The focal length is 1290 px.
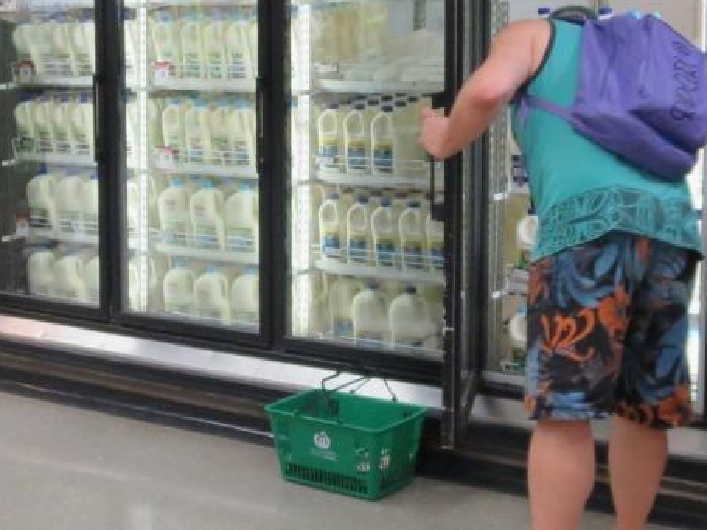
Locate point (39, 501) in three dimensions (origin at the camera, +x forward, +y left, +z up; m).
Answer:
(4.34, 1.04, -0.79)

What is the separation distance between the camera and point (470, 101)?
10.5ft

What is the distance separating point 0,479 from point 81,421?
0.72 metres

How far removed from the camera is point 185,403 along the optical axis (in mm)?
5298

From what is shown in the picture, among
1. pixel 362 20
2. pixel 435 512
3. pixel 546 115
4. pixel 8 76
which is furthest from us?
pixel 8 76

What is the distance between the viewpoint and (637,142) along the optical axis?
3.18 m

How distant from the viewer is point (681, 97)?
10.5 ft

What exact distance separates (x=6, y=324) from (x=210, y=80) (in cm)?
148

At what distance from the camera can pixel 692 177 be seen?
461 centimetres

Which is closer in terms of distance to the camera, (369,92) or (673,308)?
(673,308)

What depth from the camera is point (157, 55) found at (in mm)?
5539

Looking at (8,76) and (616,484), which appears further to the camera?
(8,76)

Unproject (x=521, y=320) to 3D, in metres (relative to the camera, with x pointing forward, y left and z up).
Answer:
(4.65, -0.61, -0.20)

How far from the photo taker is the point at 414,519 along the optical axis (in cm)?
415

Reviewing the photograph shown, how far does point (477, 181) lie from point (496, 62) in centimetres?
126

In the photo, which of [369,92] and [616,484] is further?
[369,92]

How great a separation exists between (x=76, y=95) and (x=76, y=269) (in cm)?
81

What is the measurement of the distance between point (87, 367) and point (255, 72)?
1.45m

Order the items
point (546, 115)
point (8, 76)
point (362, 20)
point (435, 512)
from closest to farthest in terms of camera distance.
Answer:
point (546, 115), point (435, 512), point (362, 20), point (8, 76)

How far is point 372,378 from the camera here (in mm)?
4747

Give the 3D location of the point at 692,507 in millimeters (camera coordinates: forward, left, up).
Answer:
(4141, -1090, -780)

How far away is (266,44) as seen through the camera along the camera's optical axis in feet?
16.1

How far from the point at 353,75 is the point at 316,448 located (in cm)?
144
